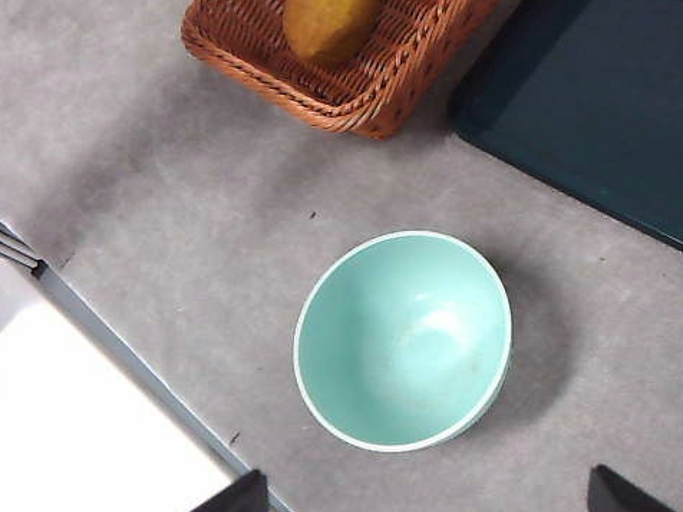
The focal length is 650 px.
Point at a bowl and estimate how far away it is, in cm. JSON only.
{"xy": [403, 327], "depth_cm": 39.1}
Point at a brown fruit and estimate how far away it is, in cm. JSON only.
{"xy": [326, 23], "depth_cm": 42.5}
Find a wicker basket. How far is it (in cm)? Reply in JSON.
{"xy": [231, 27], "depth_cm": 47.3}
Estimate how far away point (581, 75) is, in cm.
40.8
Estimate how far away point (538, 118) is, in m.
0.407
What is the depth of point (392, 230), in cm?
42.1
